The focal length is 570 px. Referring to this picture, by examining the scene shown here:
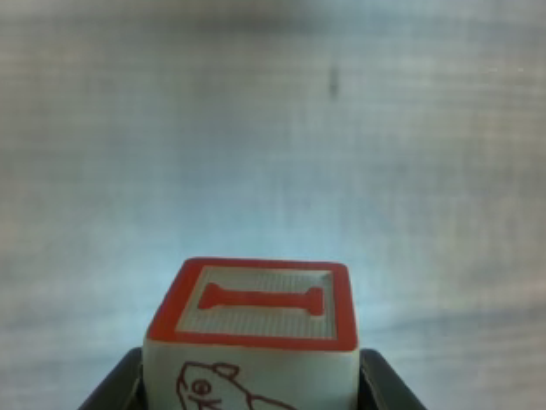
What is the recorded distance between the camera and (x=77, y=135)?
0.601ft

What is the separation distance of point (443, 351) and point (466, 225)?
5.2 centimetres

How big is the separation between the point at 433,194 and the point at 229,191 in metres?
0.069

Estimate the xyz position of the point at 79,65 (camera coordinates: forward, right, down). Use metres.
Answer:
(0.174, -0.061, -0.044)

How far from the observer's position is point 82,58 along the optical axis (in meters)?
0.173

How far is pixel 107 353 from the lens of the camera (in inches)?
8.54

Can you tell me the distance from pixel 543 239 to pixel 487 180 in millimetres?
31

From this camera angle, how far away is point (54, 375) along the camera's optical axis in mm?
221

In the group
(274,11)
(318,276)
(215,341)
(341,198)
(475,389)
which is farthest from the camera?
(475,389)

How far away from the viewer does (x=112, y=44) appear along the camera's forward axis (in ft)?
0.564

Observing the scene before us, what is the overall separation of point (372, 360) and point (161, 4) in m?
0.126

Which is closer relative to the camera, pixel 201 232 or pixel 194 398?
pixel 194 398

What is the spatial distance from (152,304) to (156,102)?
7.6 cm

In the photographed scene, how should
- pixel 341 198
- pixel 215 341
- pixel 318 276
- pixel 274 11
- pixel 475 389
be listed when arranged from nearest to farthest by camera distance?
pixel 215 341
pixel 318 276
pixel 274 11
pixel 341 198
pixel 475 389

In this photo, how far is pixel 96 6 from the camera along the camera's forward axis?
0.167m

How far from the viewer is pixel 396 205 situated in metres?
0.194

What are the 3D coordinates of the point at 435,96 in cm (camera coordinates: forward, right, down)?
(18.0, 5.1, -3.4)

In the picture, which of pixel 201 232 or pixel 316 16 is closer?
pixel 316 16

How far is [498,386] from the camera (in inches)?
8.83

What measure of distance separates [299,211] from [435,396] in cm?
9.5

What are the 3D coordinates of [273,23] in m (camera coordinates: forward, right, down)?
(0.170, 0.000, -0.056)

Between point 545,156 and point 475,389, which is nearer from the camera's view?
point 545,156

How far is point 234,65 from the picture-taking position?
0.175 m
